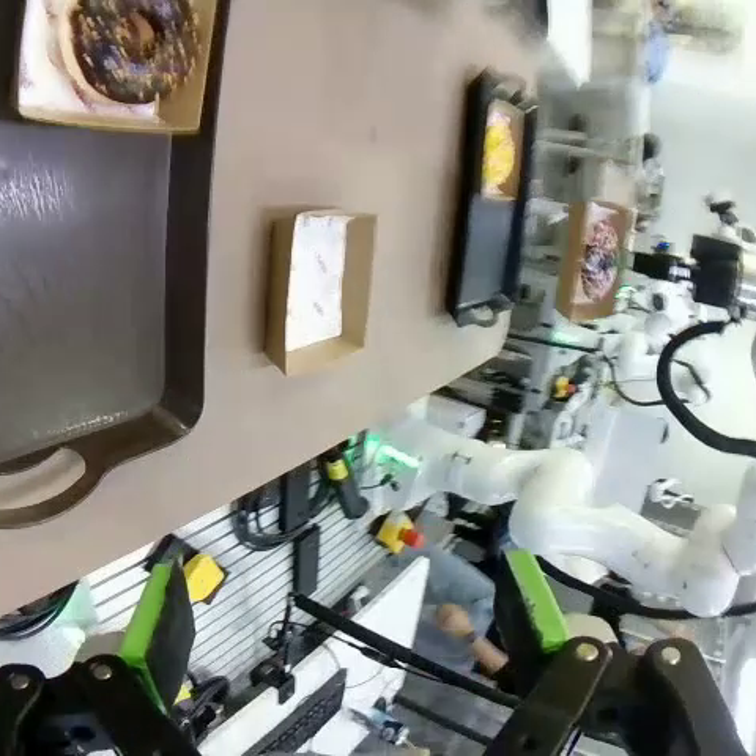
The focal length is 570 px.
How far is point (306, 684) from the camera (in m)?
0.990
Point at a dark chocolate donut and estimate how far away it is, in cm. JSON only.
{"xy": [129, 40], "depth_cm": 26.6}
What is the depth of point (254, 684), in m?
0.911
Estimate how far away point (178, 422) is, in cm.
41.7
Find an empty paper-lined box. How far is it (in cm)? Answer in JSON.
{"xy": [320, 287], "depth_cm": 55.5}
